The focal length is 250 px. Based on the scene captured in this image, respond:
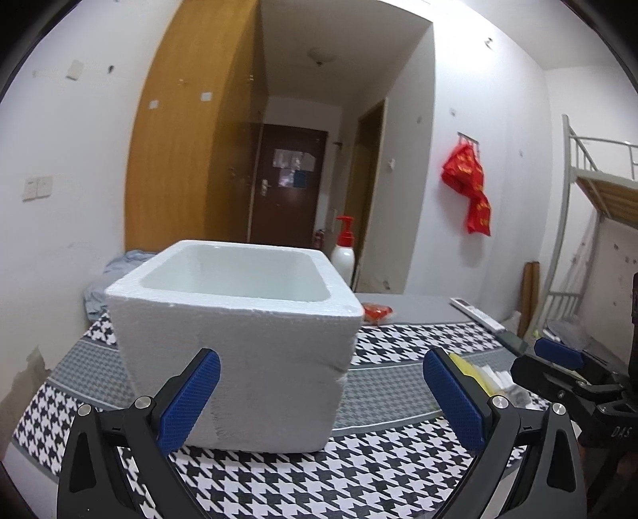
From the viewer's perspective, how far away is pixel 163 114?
0.988m

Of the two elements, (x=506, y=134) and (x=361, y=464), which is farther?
(x=506, y=134)

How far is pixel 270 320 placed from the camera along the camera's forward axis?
0.455 feet

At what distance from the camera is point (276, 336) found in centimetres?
14.3

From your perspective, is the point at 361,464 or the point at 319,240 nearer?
the point at 361,464

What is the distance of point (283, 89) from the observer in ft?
9.330

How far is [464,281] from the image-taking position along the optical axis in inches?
62.62

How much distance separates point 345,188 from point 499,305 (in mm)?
2219

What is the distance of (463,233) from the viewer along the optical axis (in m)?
1.459

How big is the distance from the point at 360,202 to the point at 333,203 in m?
0.825

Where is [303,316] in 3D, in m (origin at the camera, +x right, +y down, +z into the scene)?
(-0.010, 0.023, 0.142)

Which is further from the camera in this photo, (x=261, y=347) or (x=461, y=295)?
(x=461, y=295)

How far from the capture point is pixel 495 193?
4.613 feet

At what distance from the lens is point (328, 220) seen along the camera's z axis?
369.1cm

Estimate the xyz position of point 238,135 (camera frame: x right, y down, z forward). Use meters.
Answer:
(-0.712, -1.230, 1.780)

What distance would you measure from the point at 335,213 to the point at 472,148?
7.497 feet

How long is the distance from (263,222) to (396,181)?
2.556 metres

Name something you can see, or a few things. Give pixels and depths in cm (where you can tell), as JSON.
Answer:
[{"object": "yellow sponge", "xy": [471, 371]}, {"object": "white foam box", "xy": [239, 339], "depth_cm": 13.9}]
